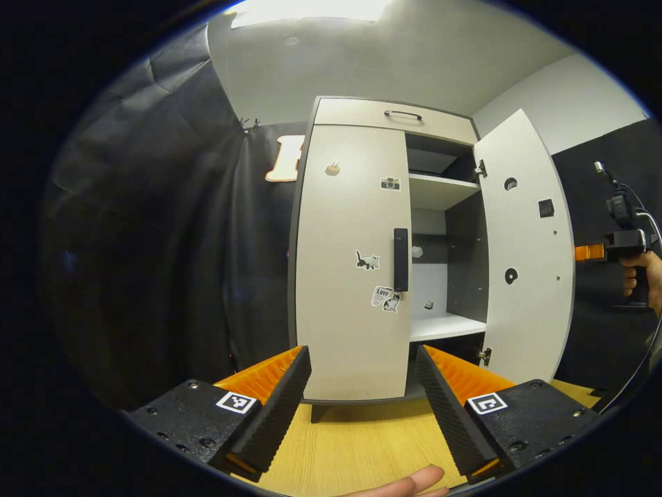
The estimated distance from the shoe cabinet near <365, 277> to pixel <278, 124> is 1034 mm.
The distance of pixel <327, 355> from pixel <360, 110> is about 736 mm.
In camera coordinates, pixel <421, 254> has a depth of 719 mm.
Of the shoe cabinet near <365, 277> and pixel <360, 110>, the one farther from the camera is pixel <360, 110>.
